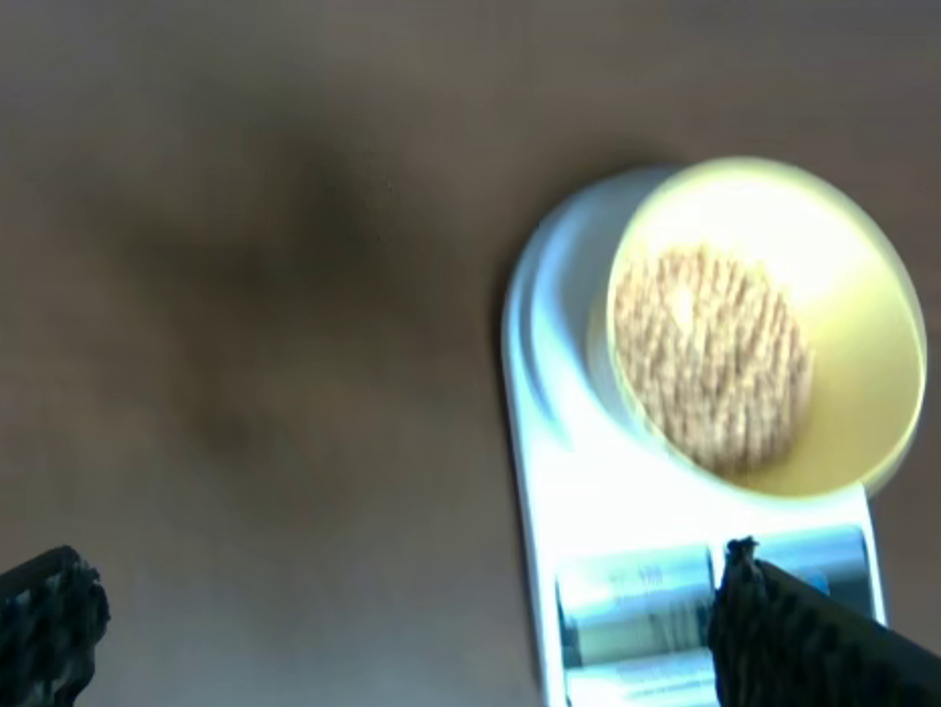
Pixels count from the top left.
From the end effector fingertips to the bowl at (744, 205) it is 21.8 cm.
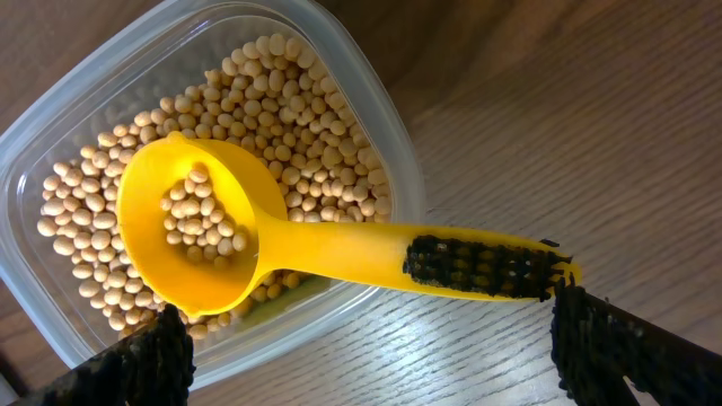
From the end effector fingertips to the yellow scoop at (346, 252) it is 3.0 cm.
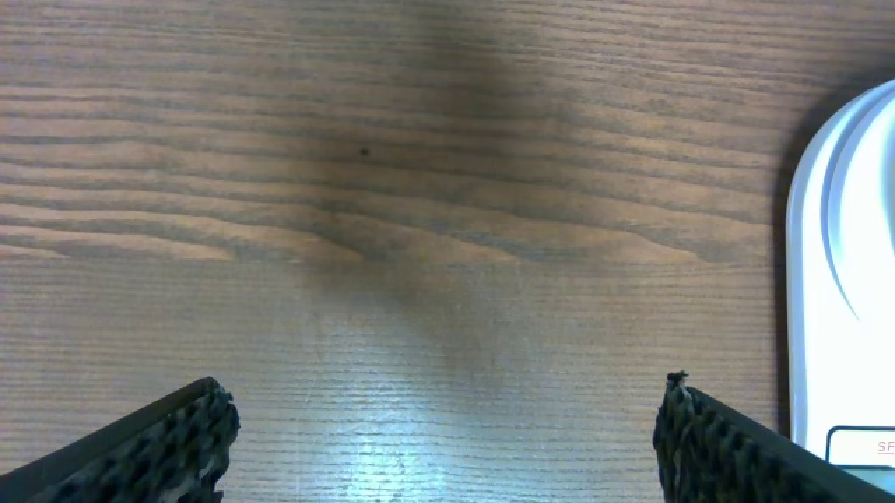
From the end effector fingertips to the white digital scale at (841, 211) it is 20.1 cm.
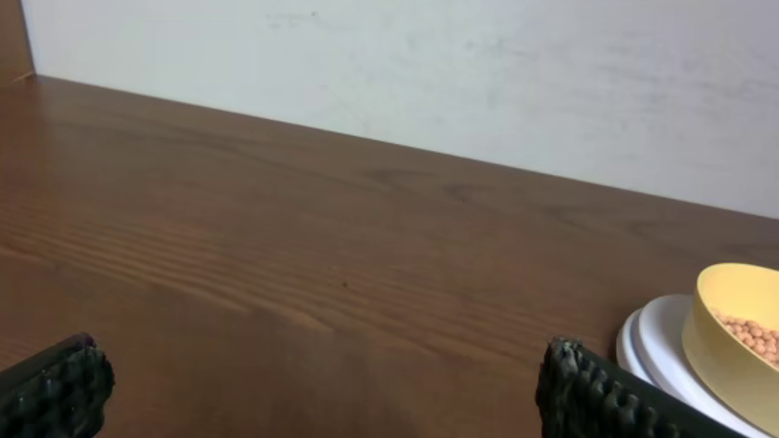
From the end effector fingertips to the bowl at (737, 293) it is 35.0 cm.
